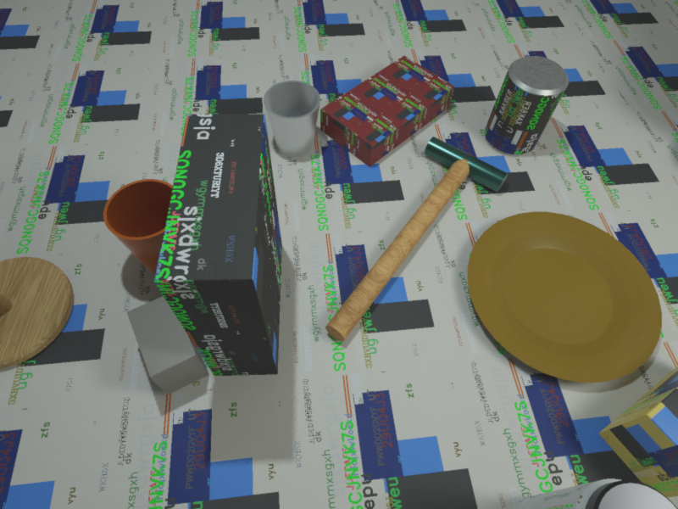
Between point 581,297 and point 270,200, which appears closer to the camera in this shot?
point 270,200

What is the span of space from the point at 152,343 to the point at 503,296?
0.38 meters

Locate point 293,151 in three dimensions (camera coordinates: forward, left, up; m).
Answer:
(0.627, 0.061, 0.138)

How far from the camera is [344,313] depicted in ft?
1.61

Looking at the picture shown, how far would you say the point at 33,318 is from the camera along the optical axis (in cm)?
48.9

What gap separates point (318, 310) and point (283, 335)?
48 millimetres

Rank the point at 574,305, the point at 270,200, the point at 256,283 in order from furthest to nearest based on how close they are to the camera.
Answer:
1. the point at 574,305
2. the point at 270,200
3. the point at 256,283

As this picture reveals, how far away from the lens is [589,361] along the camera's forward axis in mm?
486

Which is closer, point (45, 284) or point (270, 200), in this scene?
point (270, 200)

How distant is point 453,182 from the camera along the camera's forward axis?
593 millimetres

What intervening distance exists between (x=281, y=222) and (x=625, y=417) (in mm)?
416

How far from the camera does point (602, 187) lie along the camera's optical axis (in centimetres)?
62.8

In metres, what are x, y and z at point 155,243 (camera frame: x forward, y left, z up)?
(0.463, 0.182, 0.011)

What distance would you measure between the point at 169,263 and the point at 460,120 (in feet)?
1.70

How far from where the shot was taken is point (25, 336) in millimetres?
479

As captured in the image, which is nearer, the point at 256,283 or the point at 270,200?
the point at 256,283

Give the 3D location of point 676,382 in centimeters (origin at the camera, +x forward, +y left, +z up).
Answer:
(42.6, -30.8, -11.6)

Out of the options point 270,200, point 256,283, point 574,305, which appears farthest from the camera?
point 574,305

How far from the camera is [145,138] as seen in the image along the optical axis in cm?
64.8

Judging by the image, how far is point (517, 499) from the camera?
0.43 meters

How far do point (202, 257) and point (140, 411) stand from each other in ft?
0.76

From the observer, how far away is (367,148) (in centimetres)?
60.9

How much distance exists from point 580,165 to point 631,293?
0.20 m
